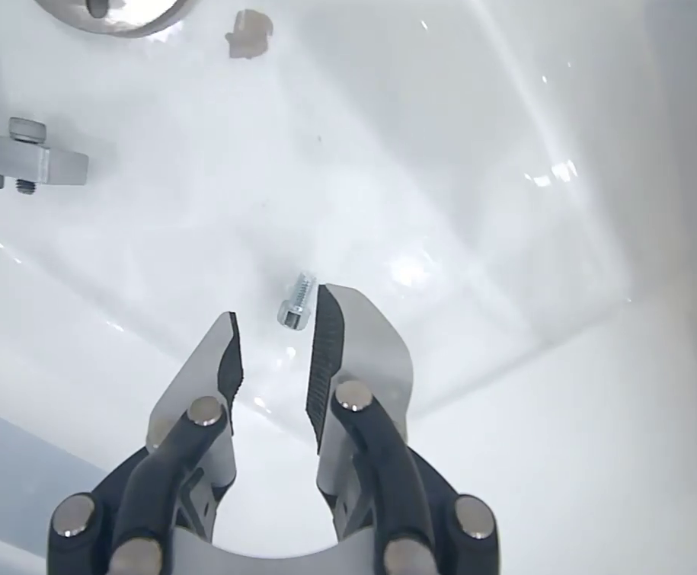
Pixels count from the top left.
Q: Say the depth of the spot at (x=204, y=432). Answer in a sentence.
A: Relative to the camera, the spot at (x=204, y=432) sits at a depth of 3.0 inches.
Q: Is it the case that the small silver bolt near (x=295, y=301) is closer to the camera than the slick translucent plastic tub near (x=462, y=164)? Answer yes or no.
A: No
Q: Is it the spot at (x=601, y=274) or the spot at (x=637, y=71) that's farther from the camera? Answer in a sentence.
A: Of the pair the spot at (x=601, y=274) and the spot at (x=637, y=71), the one farther out is the spot at (x=601, y=274).
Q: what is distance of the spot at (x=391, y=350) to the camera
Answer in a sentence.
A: Measured from the camera, the spot at (x=391, y=350) is 4.1 inches away.
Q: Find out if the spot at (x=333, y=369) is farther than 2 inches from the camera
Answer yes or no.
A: Yes
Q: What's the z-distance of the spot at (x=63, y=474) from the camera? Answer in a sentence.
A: The range from the camera to the spot at (x=63, y=474) is 8.3 inches.
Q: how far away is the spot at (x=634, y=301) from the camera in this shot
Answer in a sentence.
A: The camera is separated from the spot at (x=634, y=301) by 6.8 inches.
